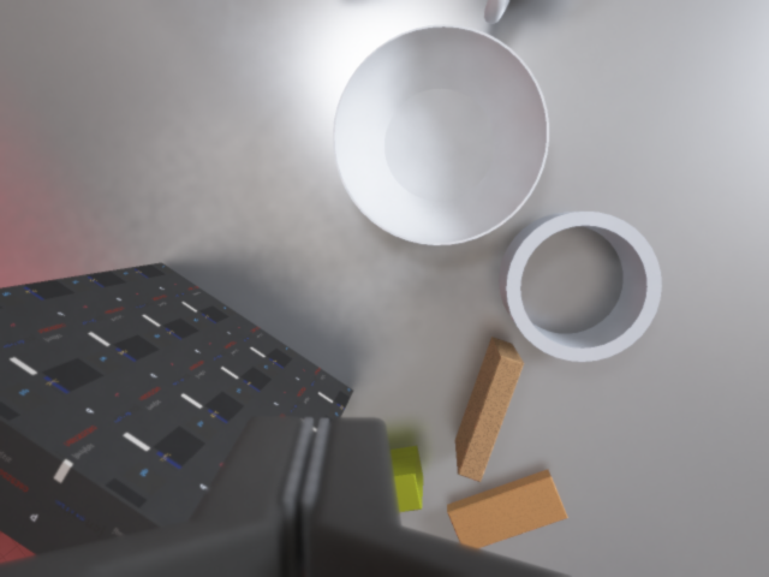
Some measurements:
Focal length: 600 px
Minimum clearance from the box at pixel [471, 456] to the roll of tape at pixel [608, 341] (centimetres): 1.1 centimeters
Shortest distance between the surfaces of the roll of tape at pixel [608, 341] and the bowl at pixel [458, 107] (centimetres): 1.6 centimeters
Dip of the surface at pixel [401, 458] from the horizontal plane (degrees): 90°
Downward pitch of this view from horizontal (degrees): 82°
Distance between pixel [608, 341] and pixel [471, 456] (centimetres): 11.1 centimeters
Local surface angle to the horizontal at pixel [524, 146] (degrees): 54°
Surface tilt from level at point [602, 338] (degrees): 89°
